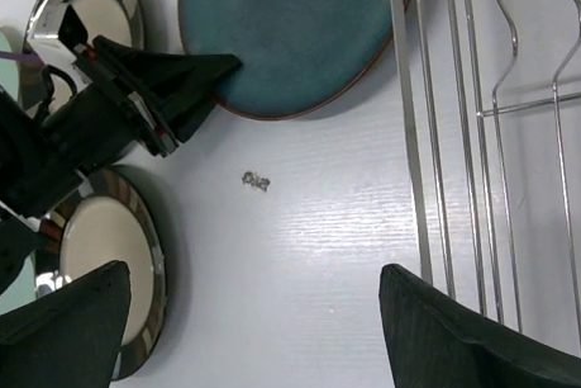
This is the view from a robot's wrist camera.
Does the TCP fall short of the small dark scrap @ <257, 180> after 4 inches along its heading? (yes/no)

Yes.

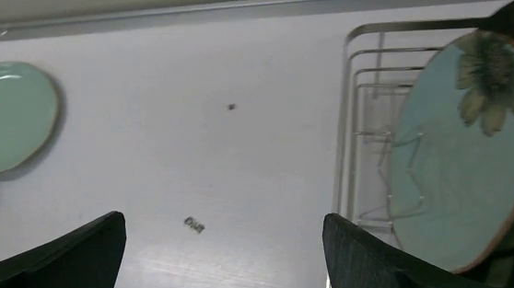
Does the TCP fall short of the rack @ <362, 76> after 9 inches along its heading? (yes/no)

Yes.

